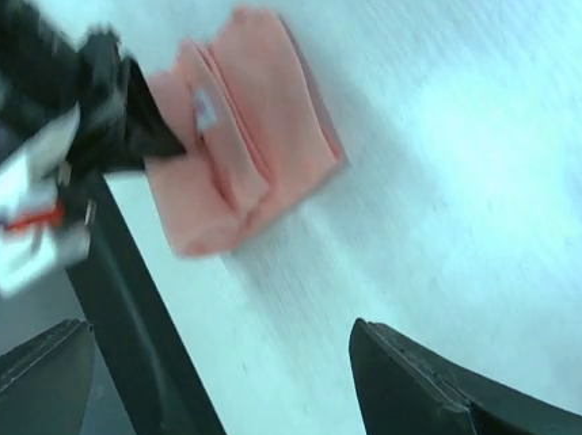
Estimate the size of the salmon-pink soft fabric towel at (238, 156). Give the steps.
Physical span ≈ 14.0 cm
Edge pixels: (181, 44), (272, 220)
Span in pixels = √((272 − 181)² + (220 − 44)²) = 198 px
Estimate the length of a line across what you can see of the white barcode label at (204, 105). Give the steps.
Physical span ≈ 2.6 cm
Edge pixels: (203, 90), (207, 128)
Span in pixels = √((207 − 203)² + (128 − 90)²) = 38 px
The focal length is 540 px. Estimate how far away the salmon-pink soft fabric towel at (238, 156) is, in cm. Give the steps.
Distance = focal length × physical span / span in pixels = 540 × 14.0 / 198 = 38.2 cm
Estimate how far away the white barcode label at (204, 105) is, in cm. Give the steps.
Distance = focal length × physical span / span in pixels = 540 × 2.6 / 38 = 36.9 cm
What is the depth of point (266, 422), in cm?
39.4
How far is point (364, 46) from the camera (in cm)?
28.6
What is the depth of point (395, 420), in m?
0.111
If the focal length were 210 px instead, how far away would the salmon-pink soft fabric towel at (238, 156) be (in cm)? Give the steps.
Distance = focal length × physical span / span in pixels = 210 × 14.0 / 198 = 14.8 cm
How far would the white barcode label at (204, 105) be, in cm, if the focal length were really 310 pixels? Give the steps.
Distance = focal length × physical span / span in pixels = 310 × 2.6 / 38 = 21.2 cm
